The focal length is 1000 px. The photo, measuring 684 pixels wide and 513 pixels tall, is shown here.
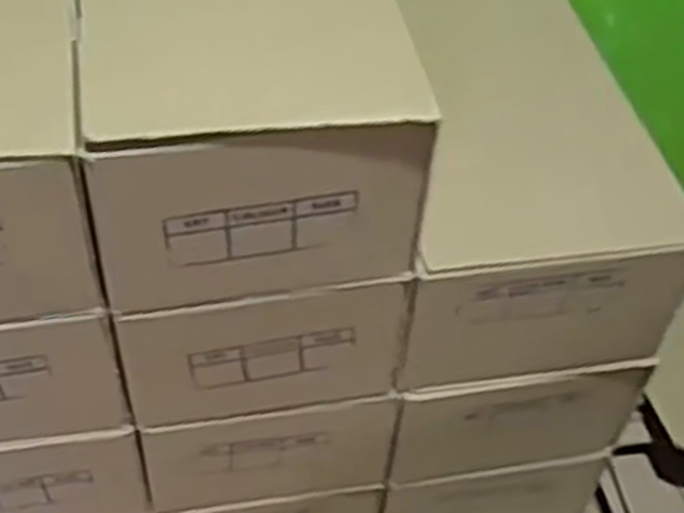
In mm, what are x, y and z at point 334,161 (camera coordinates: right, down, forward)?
(-5, -38, 400)

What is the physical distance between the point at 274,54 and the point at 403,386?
20.6 cm

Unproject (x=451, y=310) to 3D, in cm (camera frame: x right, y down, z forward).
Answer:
(5.0, 2.6, 49.4)

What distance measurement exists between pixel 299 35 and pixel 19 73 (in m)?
0.116

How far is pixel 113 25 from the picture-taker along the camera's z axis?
415 millimetres

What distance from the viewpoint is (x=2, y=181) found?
372mm

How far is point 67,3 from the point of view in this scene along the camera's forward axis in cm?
42.3

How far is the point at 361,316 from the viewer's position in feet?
1.579

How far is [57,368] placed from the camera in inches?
18.29

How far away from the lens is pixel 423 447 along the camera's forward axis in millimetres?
583

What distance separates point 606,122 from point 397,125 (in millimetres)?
188

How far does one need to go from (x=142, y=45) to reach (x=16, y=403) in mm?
191

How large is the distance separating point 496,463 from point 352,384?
0.428 ft

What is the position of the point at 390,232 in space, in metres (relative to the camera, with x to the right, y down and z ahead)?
(0.019, -0.011, 0.438)

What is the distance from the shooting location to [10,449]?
0.509m

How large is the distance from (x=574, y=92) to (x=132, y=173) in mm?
270

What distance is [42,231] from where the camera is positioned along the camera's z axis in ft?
1.299

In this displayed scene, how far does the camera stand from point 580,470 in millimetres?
645
